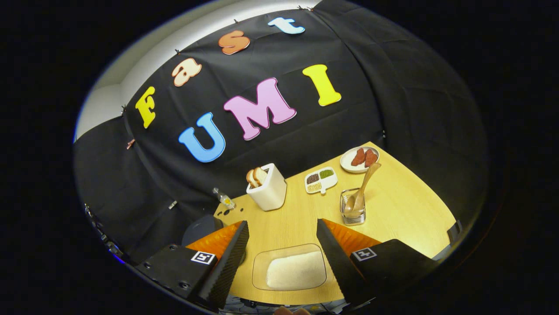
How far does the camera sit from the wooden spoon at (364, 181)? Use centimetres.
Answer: 32.4
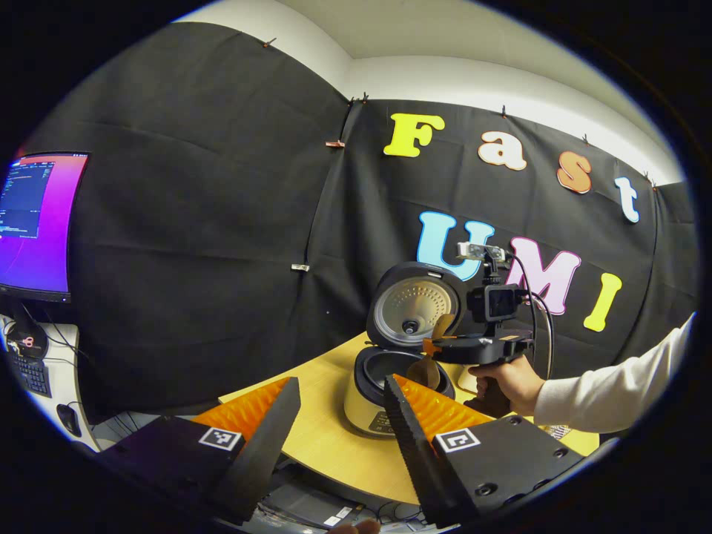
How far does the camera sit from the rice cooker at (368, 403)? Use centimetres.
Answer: 36.5
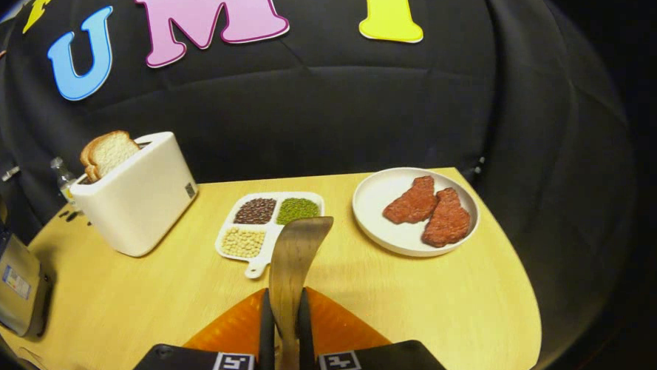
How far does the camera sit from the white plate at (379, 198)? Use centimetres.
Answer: 36.2
